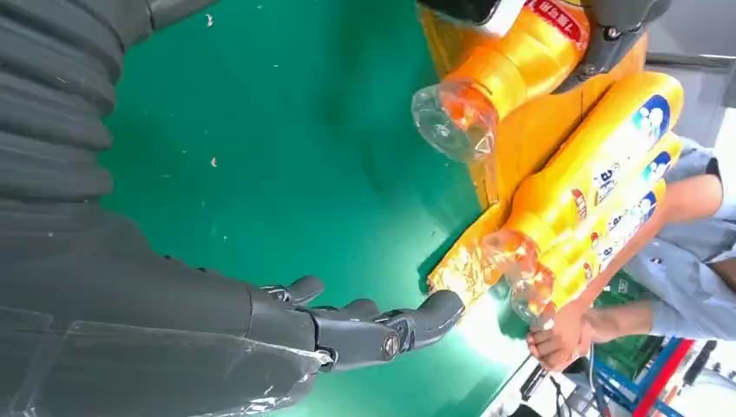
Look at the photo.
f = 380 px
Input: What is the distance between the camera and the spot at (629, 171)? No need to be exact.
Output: 46 centimeters.
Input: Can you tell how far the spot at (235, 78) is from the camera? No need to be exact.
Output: 22 centimeters.
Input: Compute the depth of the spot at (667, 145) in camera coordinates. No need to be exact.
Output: 48 centimeters.
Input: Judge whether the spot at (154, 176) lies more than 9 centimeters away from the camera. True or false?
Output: True.
